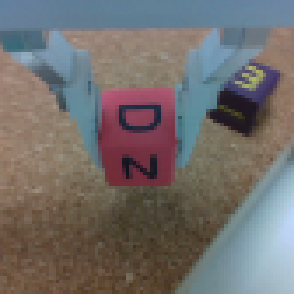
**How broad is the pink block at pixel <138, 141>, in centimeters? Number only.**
3.3

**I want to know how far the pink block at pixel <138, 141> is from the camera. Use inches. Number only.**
6.7

